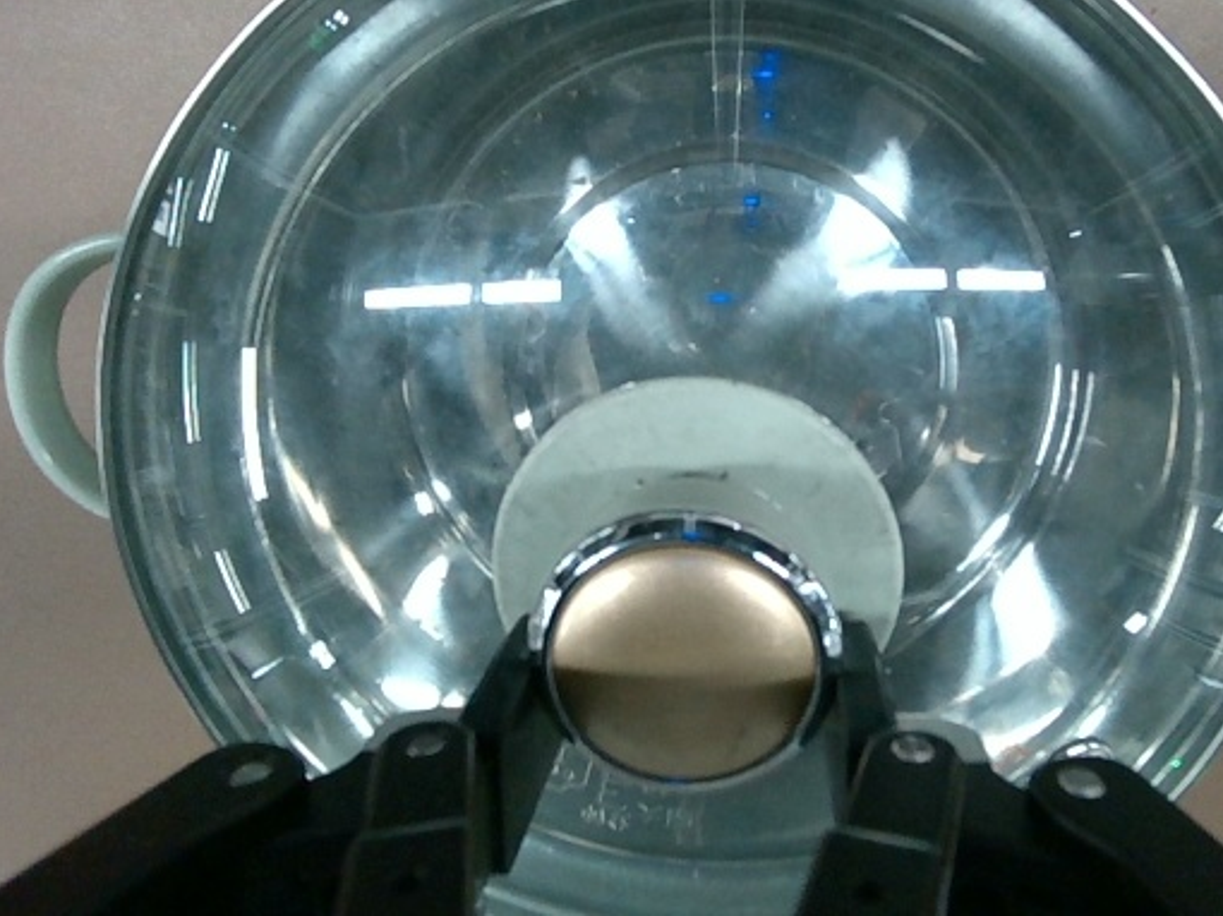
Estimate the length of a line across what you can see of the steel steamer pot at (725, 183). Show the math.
Actual size: about 24.8 cm
Edges: (208, 723), (1204, 86)
Apparent size = sqrt((1204 - 208)^2 + (723 - 86)^2) = 1182 px
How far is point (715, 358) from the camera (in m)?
0.26
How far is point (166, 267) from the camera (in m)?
0.18
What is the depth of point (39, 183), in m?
0.31
